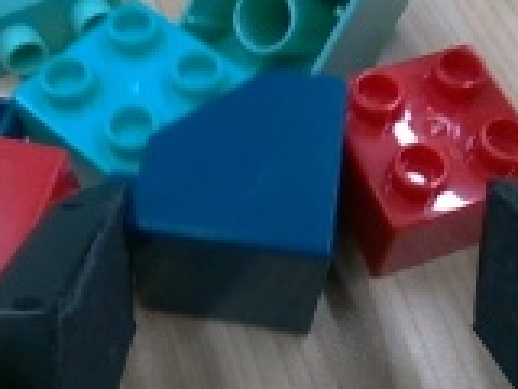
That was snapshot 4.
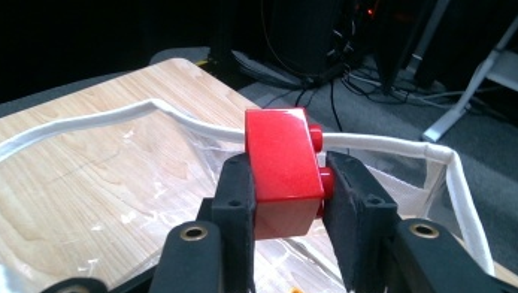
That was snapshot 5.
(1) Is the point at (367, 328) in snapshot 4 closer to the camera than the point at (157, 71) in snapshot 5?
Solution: yes
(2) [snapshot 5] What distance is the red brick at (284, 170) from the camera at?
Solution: approx. 4.0 in
